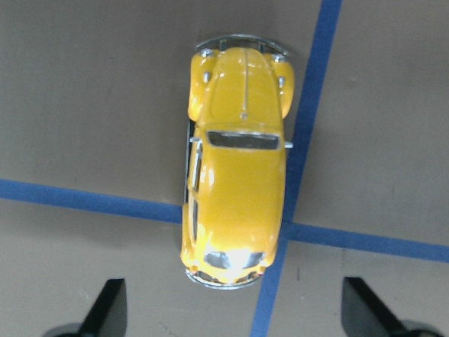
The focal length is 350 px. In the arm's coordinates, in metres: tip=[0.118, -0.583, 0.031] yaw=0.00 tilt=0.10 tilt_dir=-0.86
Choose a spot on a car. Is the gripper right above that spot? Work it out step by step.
Car: at (241, 73)
Spot straight below the gripper: (236, 285)
Offset right in the picture ≈ 0.002 m
Offset up in the picture ≈ 0.094 m
Picture right, in the arm's axes = (cos(yaw), sin(yaw)) = (cos(0.00), sin(0.00)) = (1.000, 0.000)
Picture up, in the arm's axes = (-sin(yaw), cos(yaw)) = (0.000, 1.000)
Move = offset right × picture right + offset up × picture up = 0.002 × (1.000, 0.000) + 0.094 × (0.000, 1.000) = (0.002, 0.094) m
Goal = tip + move = (0.118, -0.583) + (0.002, 0.094) = (0.120, -0.489) m
Distance to move = √(0.002² + 0.094²) = 0.094 m
Lined up (within 0.02 m)? 0.094 ≥ 0.02, so no
